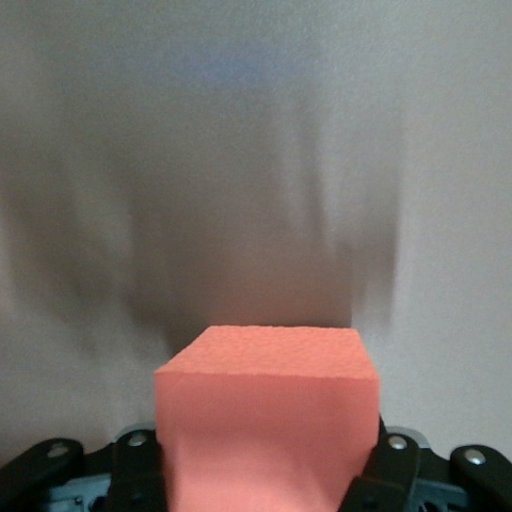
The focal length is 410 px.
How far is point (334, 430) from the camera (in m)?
0.104
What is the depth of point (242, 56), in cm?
13.7
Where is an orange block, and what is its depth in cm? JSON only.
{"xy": [268, 412], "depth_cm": 10.4}
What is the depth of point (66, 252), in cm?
14.9
